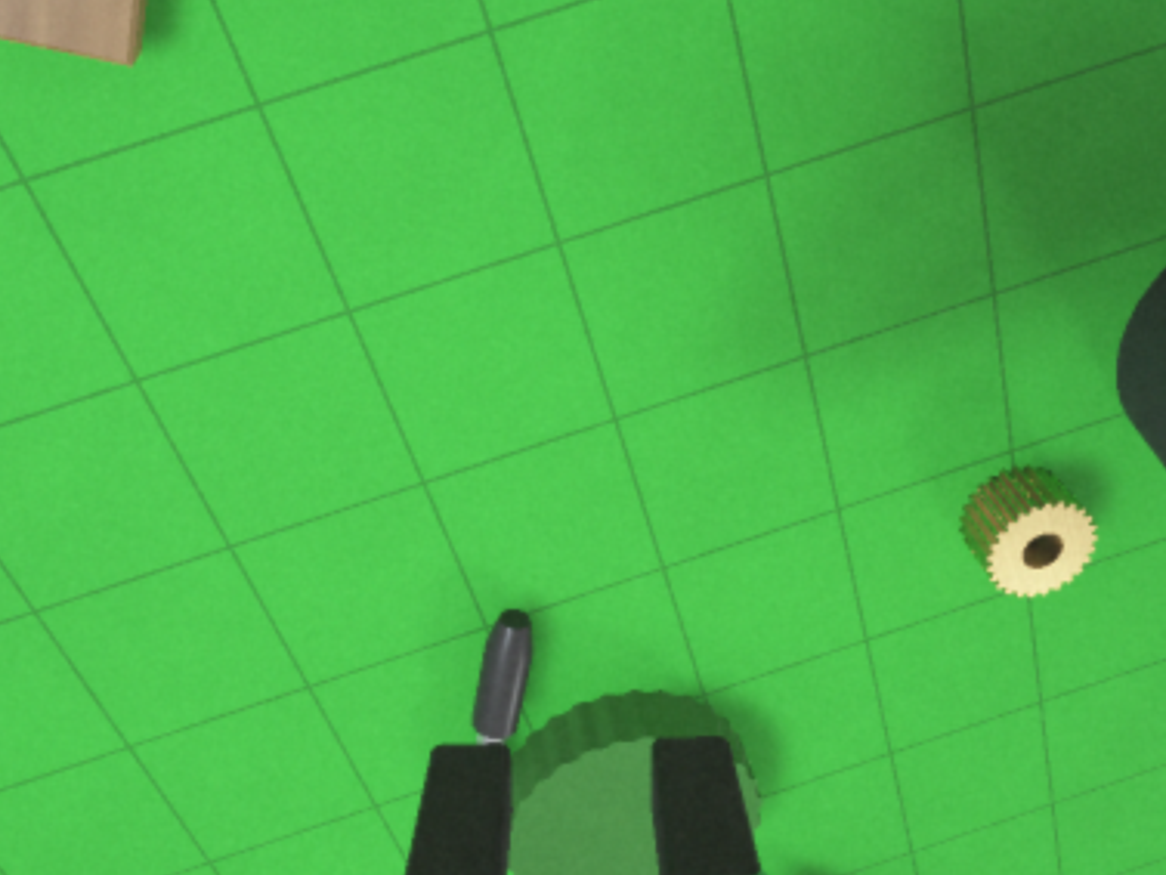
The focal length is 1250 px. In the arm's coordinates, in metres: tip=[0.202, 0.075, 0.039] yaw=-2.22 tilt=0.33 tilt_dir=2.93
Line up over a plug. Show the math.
Plug: pixel (502, 678)
Where the gripper would land: (501, 398)
Error right in the picture ≈ -0.004 m
Error up in the picture ≈ -0.059 m
Picture right, in the arm's axes = (cos(yaw), sin(yaw)) = (cos(-2.22), sin(-2.22)) = (-0.605, -0.797)
Picture up, in the arm's axes = (-sin(yaw), cos(yaw)) = (0.797, -0.605)
Move = error right * picture right + error up * picture up = -0.004 * (-0.605, -0.797) + (-0.059) * (0.797, -0.605) = (-0.045, 0.039) m
New position = tip + move = (0.202, 0.075) + (-0.045, 0.039) = (0.157, 0.114) m
Length of the move = sqrt((-0.045)^2 + 0.039^2) = 0.060 m
Lined up already (within 0.02 m)? 0.060 >= 0.02, so no
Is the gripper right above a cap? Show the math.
Cap: pixel (601, 802)
Where the gripper would land: (501, 398)
Error right in the picture ≈ 0.016 m
Error up in the picture ≈ -0.095 m
Picture right, in the arm's axes = (cos(yaw), sin(yaw)) = (cos(-2.22), sin(-2.22)) = (-0.605, -0.797)
Picture up, in the arm's axes = (-sin(yaw), cos(yaw)) = (0.797, -0.605)
Move = error right * picture right + error up * picture up = 0.016 * (-0.605, -0.797) + (-0.095) * (0.797, -0.605) = (-0.085, 0.045) m
New position = tip + move = (0.202, 0.075) + (-0.085, 0.045) = (0.117, 0.120) m
Length of the move = sqrt((-0.085)^2 + 0.045^2) = 0.096 m
Lined up (within 0.02 m)? 0.096 >= 0.02, so no
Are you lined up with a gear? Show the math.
Gear: pixel (1025, 514)
Where the gripper would land: (501, 398)
Error right in the picture ≈ 0.103 m
Error up in the picture ≈ -0.030 m
Picture right, in the arm's axes = (cos(yaw), sin(yaw)) = (cos(-2.22), sin(-2.22)) = (-0.605, -0.797)
Picture up, in the arm's axes = (-sin(yaw), cos(yaw)) = (0.797, -0.605)
Move = error right * picture right + error up * picture up = 0.103 * (-0.605, -0.797) + (-0.030) * (0.797, -0.605) = (-0.086, -0.064) m
New position = tip + move = (0.202, 0.075) + (-0.086, -0.064) = (0.116, 0.011) m
Length of the move = sqrt((-0.086)^2 + (-0.064)^2) = 0.107 m
Lined up (within 0.02 m)? 0.107 >= 0.02, so no
